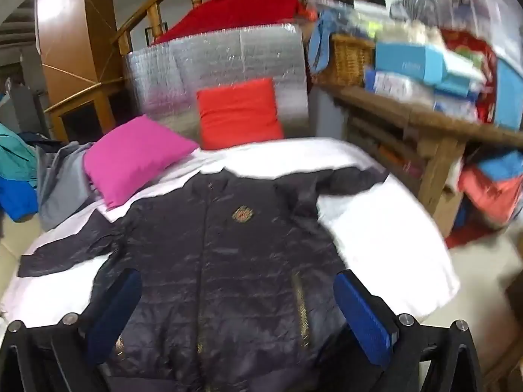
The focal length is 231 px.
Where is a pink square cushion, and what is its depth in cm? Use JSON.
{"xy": [134, 159], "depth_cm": 74.5}
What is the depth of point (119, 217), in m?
0.617
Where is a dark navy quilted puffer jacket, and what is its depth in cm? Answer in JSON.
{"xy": [216, 268], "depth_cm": 41.6}
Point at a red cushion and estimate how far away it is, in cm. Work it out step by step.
Pixel: (239, 113)
Opposite edges: (199, 120), (277, 107)
Apparent size = sqrt((277 - 199)^2 + (120 - 107)^2) = 79 px
Actual size: about 40.0 cm
Distance = focal length * actual size / apparent size = 231 * 40.0 / 79 = 117.0 cm
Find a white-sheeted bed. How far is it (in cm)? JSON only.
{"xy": [393, 238], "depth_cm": 41.5}
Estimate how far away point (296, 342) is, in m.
0.283
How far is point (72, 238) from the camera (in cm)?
57.3
